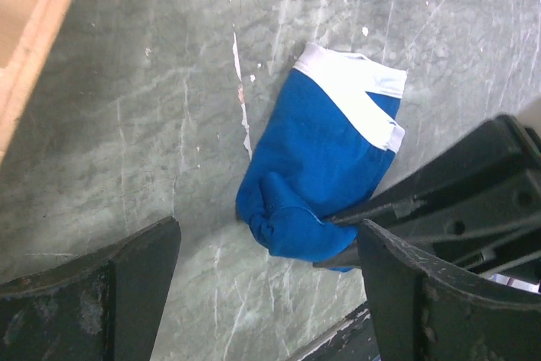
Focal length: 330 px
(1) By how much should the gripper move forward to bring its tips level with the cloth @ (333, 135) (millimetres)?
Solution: About 77mm
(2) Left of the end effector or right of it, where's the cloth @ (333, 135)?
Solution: Right
